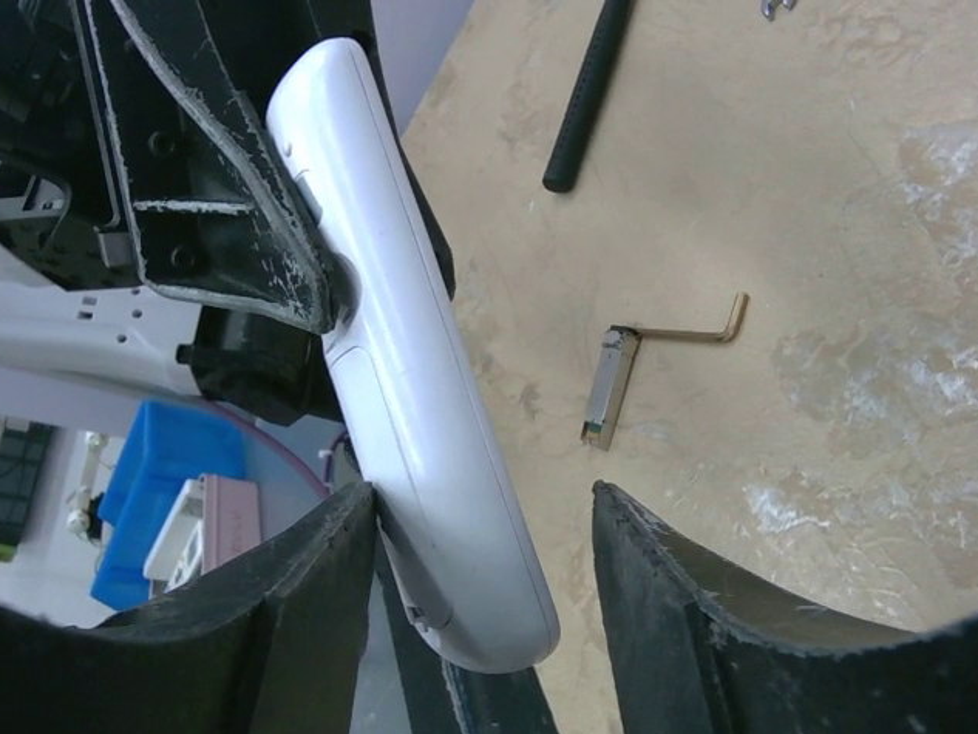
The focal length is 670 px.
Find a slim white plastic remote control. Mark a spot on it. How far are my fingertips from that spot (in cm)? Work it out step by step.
Where the fingertips would meet: pixel (485, 499), depth ≈ 14.8 cm
Slim white plastic remote control: pixel (475, 594), depth ≈ 13.1 cm
Ahead = object depth − fingertip depth = 13.1 − 14.8 = -1.7 cm
Right of the fingertips ≈ -0.2 cm
Down from the fingertips ≈ 1.6 cm
Distance = √(ahead² + right² + down²) = √((-1.7)² + (-0.2)² + 1.6²) = 2.3 cm
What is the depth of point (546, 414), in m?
0.362
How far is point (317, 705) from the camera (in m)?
0.090
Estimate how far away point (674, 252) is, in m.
0.317
